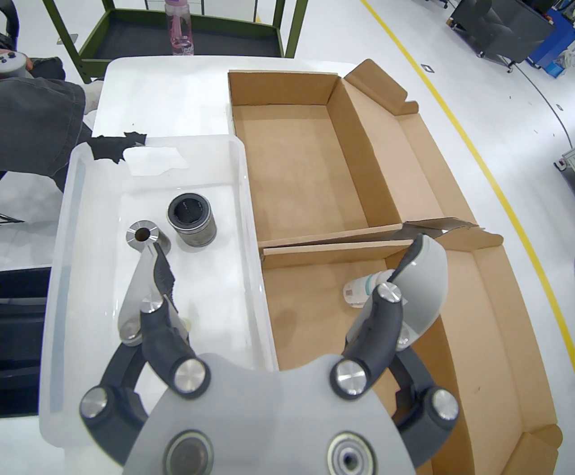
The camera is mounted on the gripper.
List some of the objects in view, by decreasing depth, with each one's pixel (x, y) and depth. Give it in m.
1. green metal cart: [119, 33]; 0.734 m
2. pink water bottle: [177, 11]; 0.606 m
3. open cardboard box: [331, 158]; 0.410 m
4. clear plastic bin: [218, 288]; 0.300 m
5. silver metal cylinder: [190, 214]; 0.299 m
6. open cardboard box: [482, 347]; 0.287 m
7. white bottle: [356, 292]; 0.276 m
8. silver metal cylinder: [142, 233]; 0.268 m

